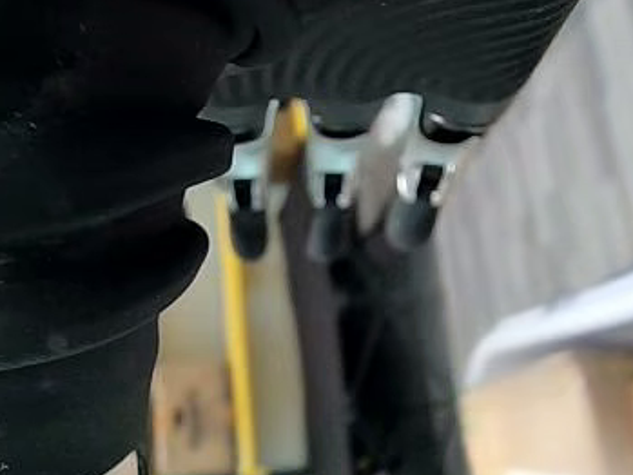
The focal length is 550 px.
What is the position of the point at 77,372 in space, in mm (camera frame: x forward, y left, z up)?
(62, 29, -16)

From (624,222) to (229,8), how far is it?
3.278 feet

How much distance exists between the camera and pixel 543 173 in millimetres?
1119

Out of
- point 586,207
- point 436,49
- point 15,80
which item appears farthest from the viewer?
point 586,207

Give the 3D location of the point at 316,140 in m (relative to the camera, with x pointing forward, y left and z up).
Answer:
(0.154, 0.000, 0.025)

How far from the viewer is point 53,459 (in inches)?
2.54

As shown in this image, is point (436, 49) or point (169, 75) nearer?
point (169, 75)

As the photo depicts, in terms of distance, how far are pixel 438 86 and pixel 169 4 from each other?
0.213 ft

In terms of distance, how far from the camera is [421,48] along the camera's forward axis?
9.8 cm

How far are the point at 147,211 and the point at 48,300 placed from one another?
1.5 centimetres

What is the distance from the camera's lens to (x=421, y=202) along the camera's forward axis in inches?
6.68

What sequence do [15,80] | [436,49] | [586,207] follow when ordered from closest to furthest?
1. [15,80]
2. [436,49]
3. [586,207]

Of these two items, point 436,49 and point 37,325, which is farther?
point 436,49

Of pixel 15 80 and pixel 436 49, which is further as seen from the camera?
pixel 436 49

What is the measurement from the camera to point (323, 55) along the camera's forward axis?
0.092m

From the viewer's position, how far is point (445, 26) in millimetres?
95

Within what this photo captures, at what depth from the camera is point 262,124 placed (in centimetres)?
13.1

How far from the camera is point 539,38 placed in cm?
10.2

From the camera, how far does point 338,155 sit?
0.518ft

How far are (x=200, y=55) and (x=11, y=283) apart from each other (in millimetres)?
31

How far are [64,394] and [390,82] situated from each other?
75mm

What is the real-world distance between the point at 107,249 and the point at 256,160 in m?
0.097

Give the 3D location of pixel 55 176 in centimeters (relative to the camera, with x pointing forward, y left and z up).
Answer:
(5.1, 2.4, 0.6)
